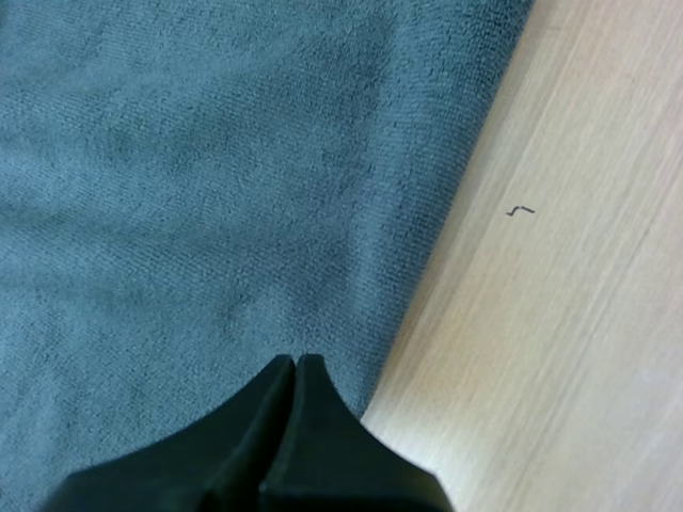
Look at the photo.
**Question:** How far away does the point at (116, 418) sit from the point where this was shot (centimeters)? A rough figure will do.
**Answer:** Maybe 18 centimeters.

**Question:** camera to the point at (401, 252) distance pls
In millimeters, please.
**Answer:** Around 149 millimeters.

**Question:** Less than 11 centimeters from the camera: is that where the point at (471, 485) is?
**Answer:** no

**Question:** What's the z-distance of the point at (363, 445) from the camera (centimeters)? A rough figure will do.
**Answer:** The depth is 7 centimeters.

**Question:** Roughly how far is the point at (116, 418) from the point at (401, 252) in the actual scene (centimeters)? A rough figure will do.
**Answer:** approx 15 centimeters

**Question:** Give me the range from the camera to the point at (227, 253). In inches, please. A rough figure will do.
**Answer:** 7 inches.

